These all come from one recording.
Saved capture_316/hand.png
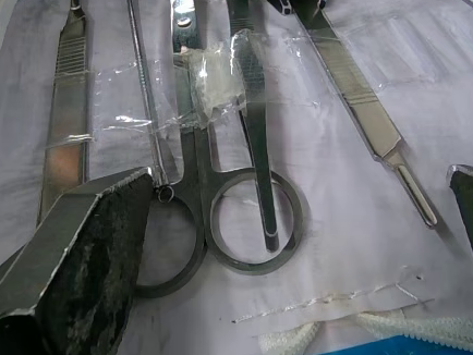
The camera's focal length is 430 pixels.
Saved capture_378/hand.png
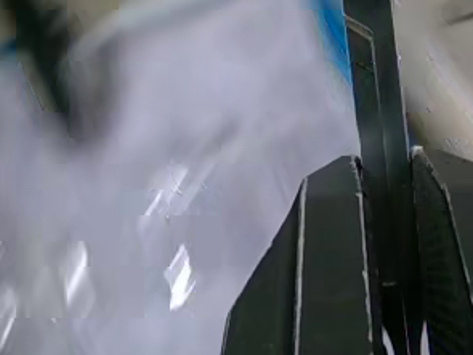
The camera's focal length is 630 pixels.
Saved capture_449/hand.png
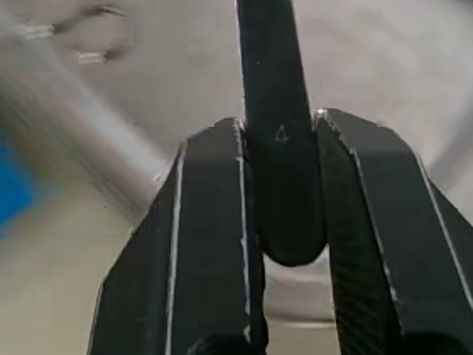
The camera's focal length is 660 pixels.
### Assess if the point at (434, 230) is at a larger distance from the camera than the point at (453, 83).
Nope

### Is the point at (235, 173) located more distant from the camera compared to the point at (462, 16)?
Nope

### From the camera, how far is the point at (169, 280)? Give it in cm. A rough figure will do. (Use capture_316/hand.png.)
10 centimeters

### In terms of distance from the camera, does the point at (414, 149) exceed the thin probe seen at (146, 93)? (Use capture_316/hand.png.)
Nope

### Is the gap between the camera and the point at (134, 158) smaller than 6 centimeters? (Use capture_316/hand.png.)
Nope

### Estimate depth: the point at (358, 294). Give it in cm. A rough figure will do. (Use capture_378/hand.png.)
6 centimeters

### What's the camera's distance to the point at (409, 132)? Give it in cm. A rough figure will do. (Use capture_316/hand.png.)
11 centimeters

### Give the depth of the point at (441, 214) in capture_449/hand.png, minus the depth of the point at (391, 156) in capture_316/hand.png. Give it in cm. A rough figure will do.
-4 centimeters

